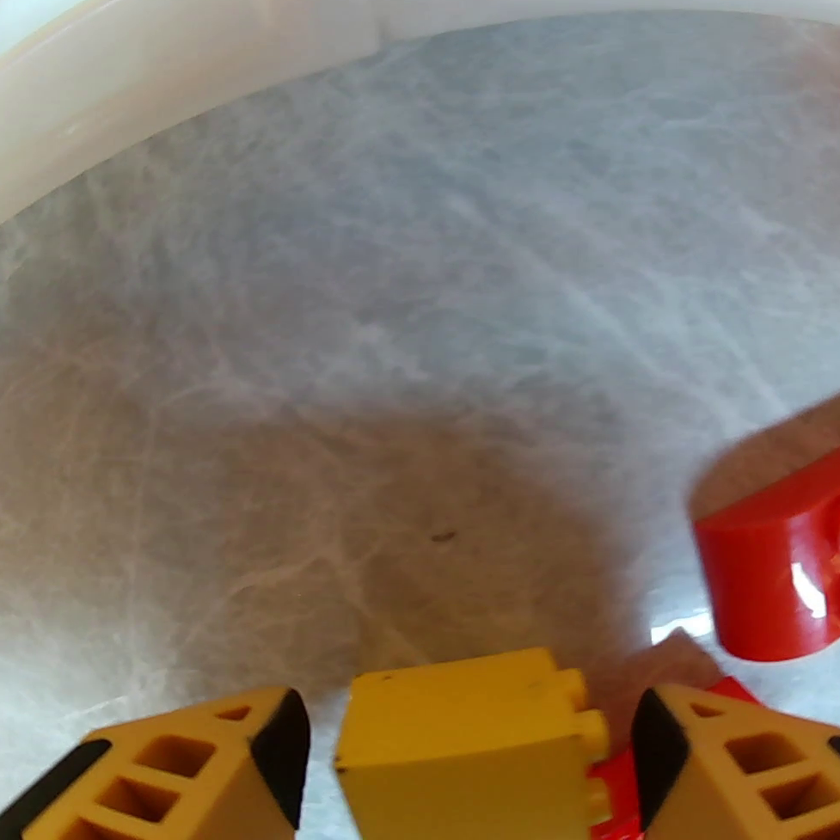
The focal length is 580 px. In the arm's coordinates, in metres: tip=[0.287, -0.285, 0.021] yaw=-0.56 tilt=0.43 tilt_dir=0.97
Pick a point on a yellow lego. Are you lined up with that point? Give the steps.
Yellow lego: at (469, 750)
Going straight down, the gripper lands at: (426, 687)
Error right in the picture ≈ 0.005 m
Error up in the picture ≈ 0.002 m
Picture right, in the arm's axes = (cos(yaw), sin(yaw)) = (cos(-0.56), sin(-0.56)) = (0.847, -0.531)
Picture up, in the arm's axes = (-sin(yaw), cos(yaw)) = (0.531, 0.847)
Move = error right · picture right + error up · picture up = 0.005 · (0.847, -0.531) + 0.002 · (0.531, 0.847) = (0.005, -0.001) m
Goal = tip + move = (0.287, -0.285) + (0.005, -0.001) = (0.292, -0.286) m
Length of the move = √(0.005² + (-0.001)²) = 0.005 m
Lined up (within 0.02 m)? 0.005 < 0.02, so yes
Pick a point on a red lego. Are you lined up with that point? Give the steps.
Red lego: at (800, 563)
Going straight down, the gripper lands at: (426, 687)
Error right in the picture ≈ 0.067 m
Error up in the picture ≈ 0.021 m
Picture right, in the arm's axes = (cos(yaw), sin(yaw)) = (cos(-0.56), sin(-0.56)) = (0.847, -0.531)
Picture up, in the arm's axes = (-sin(yaw), cos(yaw)) = (0.531, 0.847)
Move = error right · picture right + error up · picture up = 0.067 · (0.847, -0.531) + 0.021 · (0.531, 0.847) = (0.068, -0.018) m
Goal = tip + move = (0.287, -0.285) + (0.068, -0.018) = (0.355, -0.303) m
Length of the move = √(0.068² + (-0.018)²) = 0.070 m
Lined up (within 0.02 m)? 0.070 ≥ 0.02, so no
